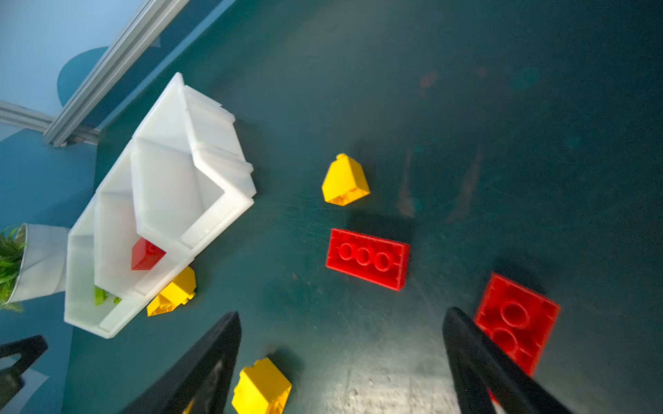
To drag a cursor across this photo from the stray yellow brick @ (178, 292) to the red plastic brick @ (371, 257), which way would you move the mouse, right or left?
Options: right | left
Answer: right
Is the stray yellow brick @ (178, 292) closer to the image's right edge than to its left edge?
Options: yes | no
Answer: no
